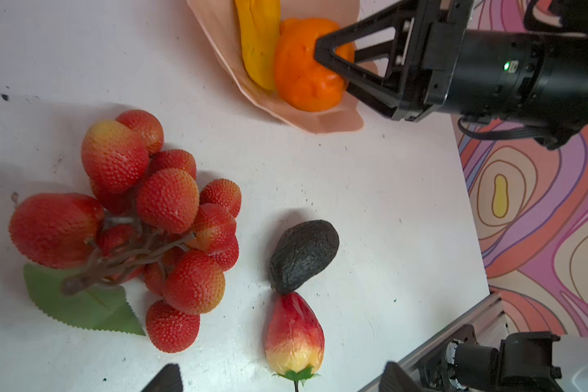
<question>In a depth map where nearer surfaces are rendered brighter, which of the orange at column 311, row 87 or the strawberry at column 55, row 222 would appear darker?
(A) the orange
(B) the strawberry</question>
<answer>A</answer>
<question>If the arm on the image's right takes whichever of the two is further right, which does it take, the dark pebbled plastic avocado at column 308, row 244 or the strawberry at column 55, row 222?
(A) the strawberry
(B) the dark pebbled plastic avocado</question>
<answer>B</answer>
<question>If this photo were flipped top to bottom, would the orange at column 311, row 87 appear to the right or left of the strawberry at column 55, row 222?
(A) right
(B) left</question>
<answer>A</answer>
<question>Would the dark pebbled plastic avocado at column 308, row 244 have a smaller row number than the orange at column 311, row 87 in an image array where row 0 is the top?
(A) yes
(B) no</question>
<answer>B</answer>
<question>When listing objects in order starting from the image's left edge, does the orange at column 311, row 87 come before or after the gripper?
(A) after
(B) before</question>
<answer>A</answer>
